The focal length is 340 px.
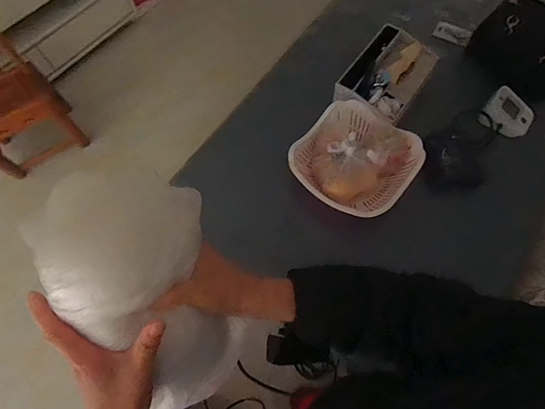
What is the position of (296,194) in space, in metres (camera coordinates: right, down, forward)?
(0.070, -0.027, 0.949)

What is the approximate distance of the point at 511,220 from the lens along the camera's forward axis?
0.883 m

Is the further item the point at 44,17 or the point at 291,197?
the point at 44,17

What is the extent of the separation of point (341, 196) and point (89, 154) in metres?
1.456

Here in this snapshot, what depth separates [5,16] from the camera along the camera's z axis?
1.642 metres

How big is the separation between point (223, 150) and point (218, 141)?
0.090ft

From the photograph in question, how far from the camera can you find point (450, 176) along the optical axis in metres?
0.787

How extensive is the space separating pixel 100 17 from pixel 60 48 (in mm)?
276

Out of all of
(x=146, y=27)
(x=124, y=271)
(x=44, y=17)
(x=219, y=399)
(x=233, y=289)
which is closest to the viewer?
(x=124, y=271)

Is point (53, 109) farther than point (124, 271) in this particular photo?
Yes

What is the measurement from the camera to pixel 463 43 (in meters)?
0.950

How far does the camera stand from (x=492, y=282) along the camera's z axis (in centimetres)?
83.7

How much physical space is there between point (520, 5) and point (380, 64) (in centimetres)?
36.4

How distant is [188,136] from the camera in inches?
82.15

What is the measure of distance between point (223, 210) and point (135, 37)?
1522 mm

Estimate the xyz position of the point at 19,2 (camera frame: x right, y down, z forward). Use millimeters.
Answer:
(-1186, -956, 1662)

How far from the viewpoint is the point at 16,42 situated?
1.717 m

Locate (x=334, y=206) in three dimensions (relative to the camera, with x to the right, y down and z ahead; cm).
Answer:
(13.6, 0.3, 73.5)

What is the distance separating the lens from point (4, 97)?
1.484 m

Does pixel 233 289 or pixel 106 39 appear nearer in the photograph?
pixel 233 289

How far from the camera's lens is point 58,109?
5.272ft

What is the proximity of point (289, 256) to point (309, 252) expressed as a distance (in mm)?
58

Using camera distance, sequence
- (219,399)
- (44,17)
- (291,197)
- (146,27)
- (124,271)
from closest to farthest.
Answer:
(124,271)
(219,399)
(291,197)
(44,17)
(146,27)
